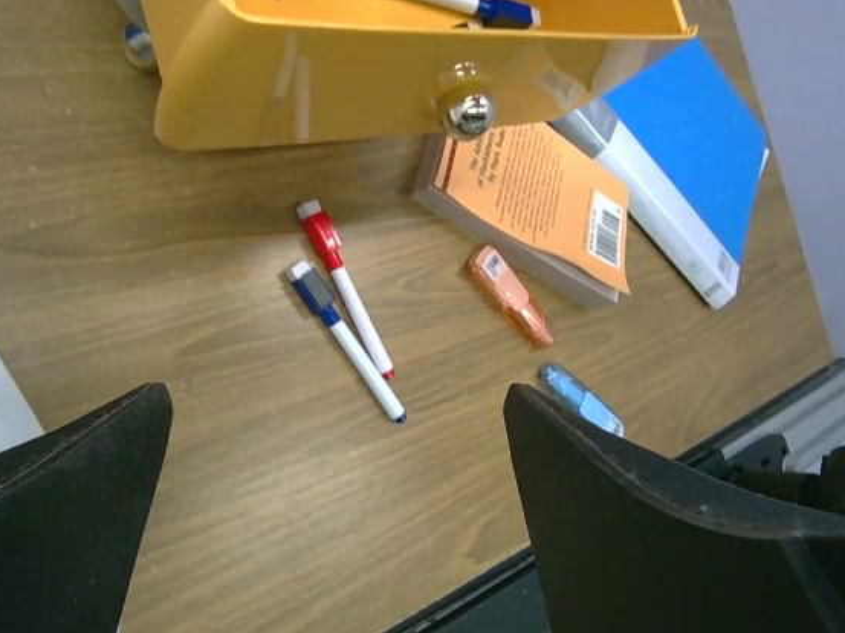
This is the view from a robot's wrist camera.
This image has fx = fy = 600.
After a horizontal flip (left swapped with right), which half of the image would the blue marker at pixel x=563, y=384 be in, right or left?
Left.

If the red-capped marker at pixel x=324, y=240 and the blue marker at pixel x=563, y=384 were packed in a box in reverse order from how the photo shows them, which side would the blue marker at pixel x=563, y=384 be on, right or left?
Left.

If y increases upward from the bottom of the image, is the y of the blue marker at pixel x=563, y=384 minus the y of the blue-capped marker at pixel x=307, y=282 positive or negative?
Negative.

